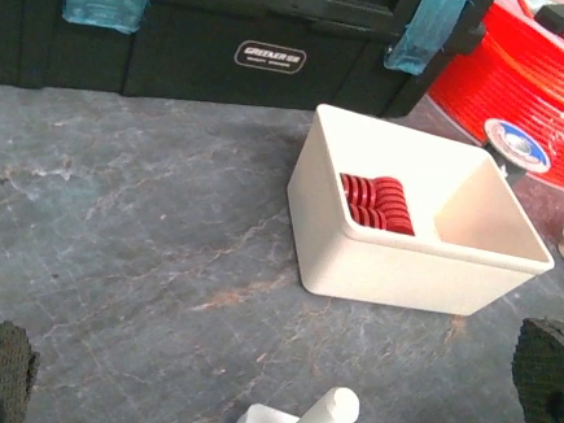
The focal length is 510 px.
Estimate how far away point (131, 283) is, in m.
0.279
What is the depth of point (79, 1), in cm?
30.7
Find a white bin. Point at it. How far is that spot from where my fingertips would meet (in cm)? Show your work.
Where the fingertips would meet: at (279, 371), depth: about 9.5 cm
White bin: at (440, 275), depth: about 30.6 cm
Forward = object depth - fingertip depth = 30.6 - 9.5 = 21.1 cm
Right of the fingertips: about 9.9 cm
Down from the fingertips: about 1.6 cm
Total distance = sqrt(forward^2 + right^2 + down^2) = sqrt(21.1^2 + 9.9^2 + 1.6^2) = 23.4 cm
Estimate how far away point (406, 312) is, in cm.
34.0
